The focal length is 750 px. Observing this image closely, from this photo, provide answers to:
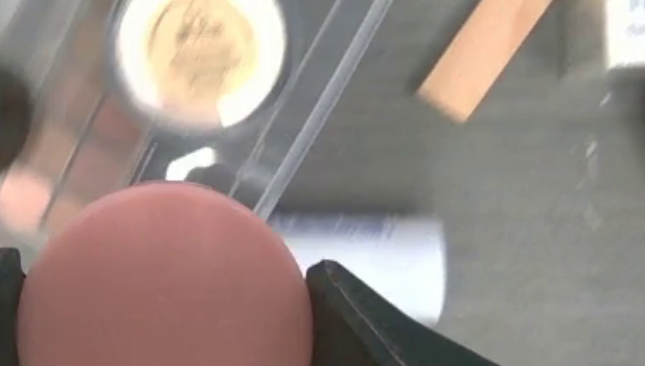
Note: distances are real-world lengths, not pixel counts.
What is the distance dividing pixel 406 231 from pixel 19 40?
0.17 metres

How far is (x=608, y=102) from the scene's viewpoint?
34.7cm

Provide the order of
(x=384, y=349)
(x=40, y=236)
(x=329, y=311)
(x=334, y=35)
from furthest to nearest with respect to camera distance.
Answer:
(x=334, y=35) → (x=40, y=236) → (x=329, y=311) → (x=384, y=349)

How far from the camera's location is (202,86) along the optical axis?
0.23m

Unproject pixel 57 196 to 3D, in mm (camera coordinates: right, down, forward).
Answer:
(-98, 5, 263)

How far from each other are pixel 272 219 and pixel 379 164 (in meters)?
0.06

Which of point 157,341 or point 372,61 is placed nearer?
point 157,341

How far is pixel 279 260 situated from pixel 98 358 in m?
0.04

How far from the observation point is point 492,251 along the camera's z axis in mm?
346

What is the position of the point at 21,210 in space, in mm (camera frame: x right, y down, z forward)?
(-111, 10, 262)

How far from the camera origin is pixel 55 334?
0.12 meters

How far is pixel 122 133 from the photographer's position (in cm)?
26.4

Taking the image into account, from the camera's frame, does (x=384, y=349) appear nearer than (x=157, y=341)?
Yes

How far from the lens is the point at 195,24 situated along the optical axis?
0.23 meters

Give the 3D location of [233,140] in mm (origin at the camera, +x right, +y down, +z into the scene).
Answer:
(-33, -15, 266)

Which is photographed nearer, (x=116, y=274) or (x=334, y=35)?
(x=116, y=274)

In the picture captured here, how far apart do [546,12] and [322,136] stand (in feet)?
0.36

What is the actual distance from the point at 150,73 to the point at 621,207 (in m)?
0.22

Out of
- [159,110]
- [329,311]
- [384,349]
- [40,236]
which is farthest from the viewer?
[40,236]

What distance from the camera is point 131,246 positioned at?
0.13m

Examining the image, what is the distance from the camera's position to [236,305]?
0.13 m

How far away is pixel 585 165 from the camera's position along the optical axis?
0.35m
